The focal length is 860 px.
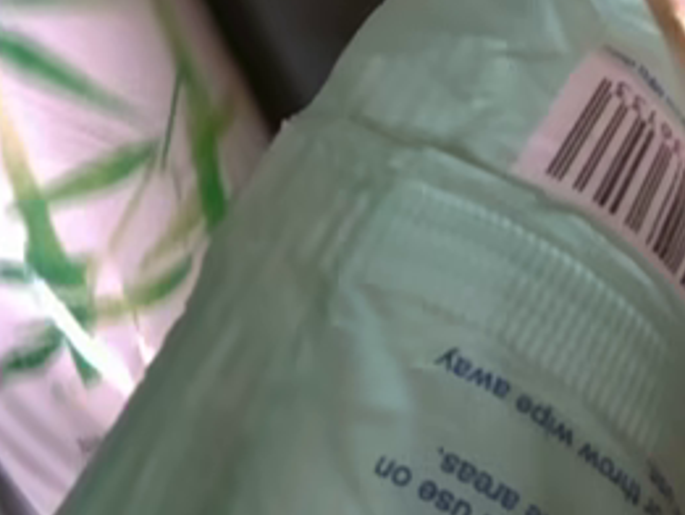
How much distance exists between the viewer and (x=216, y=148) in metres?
0.103

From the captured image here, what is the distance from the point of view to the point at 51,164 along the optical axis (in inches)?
3.81

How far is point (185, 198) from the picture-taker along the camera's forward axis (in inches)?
3.92

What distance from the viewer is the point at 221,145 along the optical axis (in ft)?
0.341

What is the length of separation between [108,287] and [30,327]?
0.41 inches

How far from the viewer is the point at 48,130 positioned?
0.097 metres

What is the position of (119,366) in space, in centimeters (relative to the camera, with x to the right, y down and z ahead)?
(-2.4, 1.2, 9.8)

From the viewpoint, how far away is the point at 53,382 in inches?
4.01

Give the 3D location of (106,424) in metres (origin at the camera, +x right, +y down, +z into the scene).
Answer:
(-0.026, 0.019, 0.101)

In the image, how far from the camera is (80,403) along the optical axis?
10.2cm

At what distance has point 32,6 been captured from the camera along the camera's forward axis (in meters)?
0.096

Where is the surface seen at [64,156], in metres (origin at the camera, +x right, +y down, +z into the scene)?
(-0.028, -0.010, 0.097)

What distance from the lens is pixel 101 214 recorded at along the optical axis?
0.319 feet
